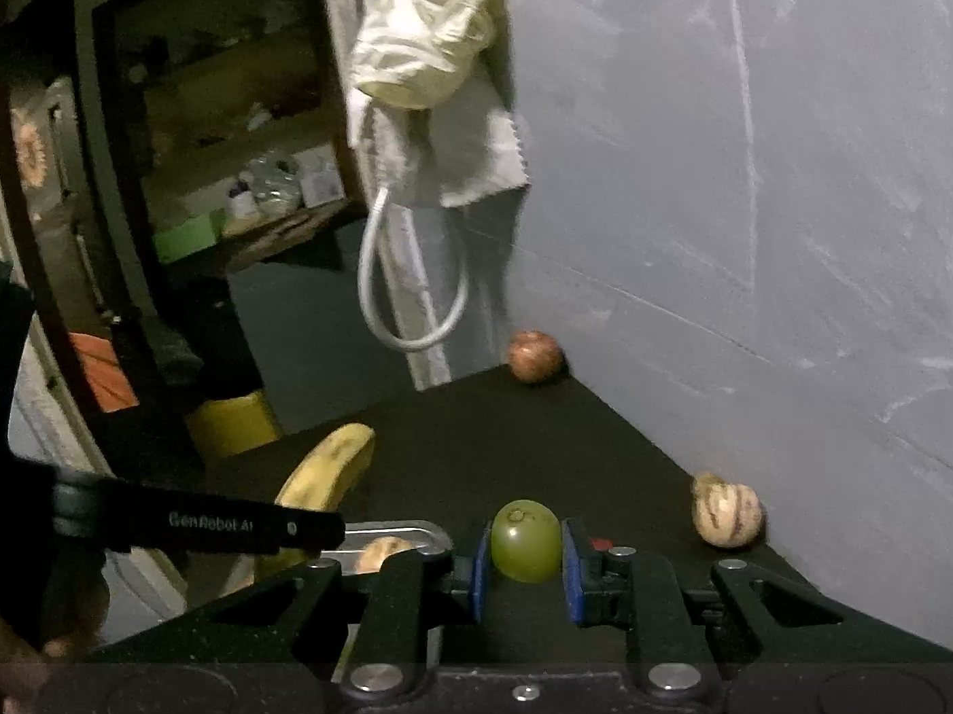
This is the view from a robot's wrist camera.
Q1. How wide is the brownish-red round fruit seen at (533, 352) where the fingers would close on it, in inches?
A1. Around 2.5 in

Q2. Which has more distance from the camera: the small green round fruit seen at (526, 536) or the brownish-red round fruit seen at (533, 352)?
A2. The brownish-red round fruit

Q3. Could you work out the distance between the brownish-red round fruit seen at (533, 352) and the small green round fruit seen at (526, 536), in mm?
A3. Around 460 mm

